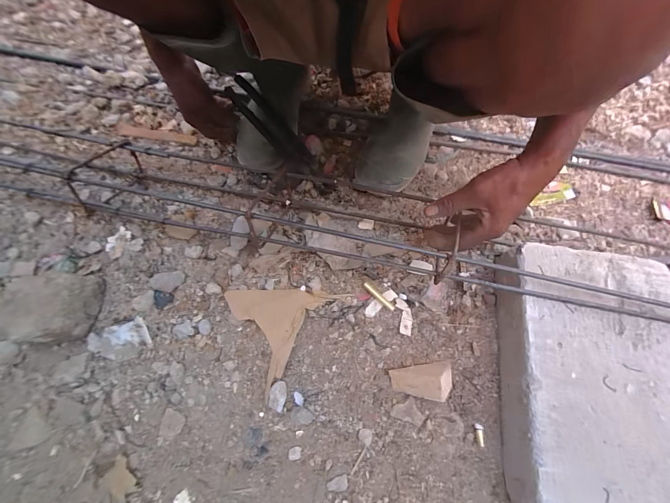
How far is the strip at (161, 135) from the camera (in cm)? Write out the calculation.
Edge pixels: (116, 128), (197, 141)
Real span across the view ≈ 15.7 cm
Apparent span = √((197 - 116)² + (141 - 128)²) = 82 px
Focal length ≈ 300 px
Depth = focal length · real span / apparent span = 300 · 15.7 / 82 = 57.4 cm
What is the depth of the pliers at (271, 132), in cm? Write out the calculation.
Edge pixels: (233, 75), (315, 167)
Real span across the view ≈ 21.1 cm
Apparent span = √((315 - 233)² + (167 - 75)²) = 123 px
Depth = focal length · real span / apparent span = 300 · 21.1 / 123 = 51.5 cm
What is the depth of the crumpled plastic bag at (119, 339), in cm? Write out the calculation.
Edge pixels: (88, 349), (147, 328)
Real span across the view ≈ 8.9 cm
Apparent span = √((147 - 88)² + (349 - 328)²) = 63 px
Depth = focal length · real span / apparent span = 300 · 8.9 / 63 = 42.4 cm
